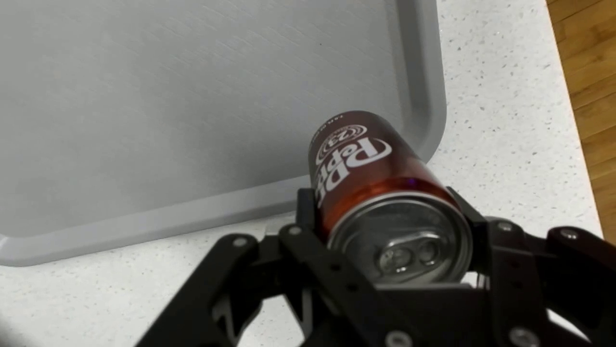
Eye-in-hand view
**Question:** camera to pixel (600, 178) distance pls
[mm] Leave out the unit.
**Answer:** 1232

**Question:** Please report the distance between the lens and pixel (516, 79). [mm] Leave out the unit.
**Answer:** 241

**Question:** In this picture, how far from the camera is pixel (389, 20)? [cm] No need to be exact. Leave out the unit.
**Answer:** 22

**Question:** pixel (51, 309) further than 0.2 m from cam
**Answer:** yes

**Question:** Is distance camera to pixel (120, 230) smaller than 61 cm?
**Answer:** yes

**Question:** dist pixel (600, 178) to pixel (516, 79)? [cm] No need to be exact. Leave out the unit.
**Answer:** 133

